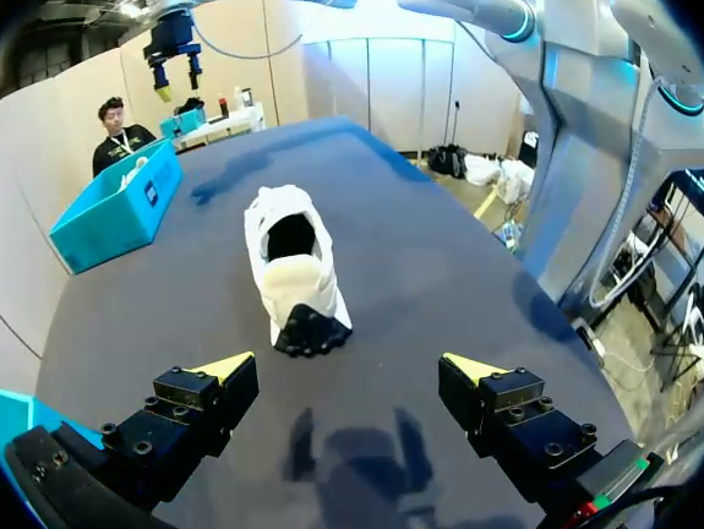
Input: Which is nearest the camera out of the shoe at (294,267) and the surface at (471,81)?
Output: Going with the shoe at (294,267).
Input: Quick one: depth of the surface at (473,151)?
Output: About 2.38 m.
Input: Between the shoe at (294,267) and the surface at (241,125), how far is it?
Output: About 2.06 m, straight-line.
